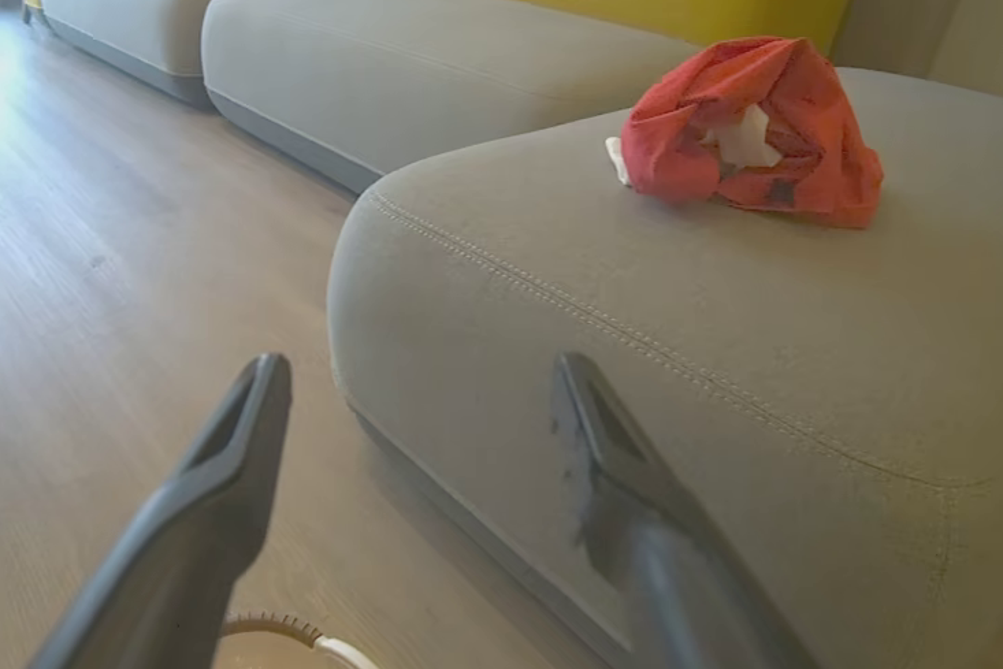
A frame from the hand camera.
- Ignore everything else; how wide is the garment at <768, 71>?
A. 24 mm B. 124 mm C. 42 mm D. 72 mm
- B
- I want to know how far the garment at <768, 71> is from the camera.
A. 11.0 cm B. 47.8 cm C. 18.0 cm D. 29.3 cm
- B
